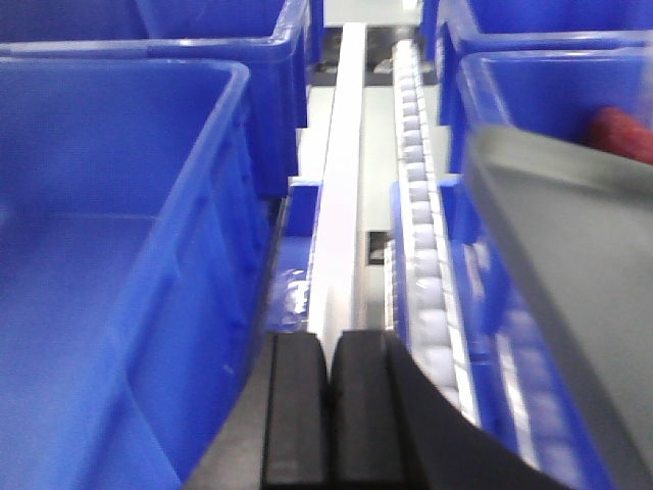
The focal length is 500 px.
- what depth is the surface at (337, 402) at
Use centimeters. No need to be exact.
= 9
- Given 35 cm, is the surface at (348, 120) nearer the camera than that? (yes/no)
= No.
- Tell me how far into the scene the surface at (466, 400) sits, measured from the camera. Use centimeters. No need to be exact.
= 36
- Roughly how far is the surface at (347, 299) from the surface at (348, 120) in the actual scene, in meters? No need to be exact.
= 0.31
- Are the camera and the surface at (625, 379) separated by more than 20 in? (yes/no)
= No.
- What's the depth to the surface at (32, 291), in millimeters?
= 447
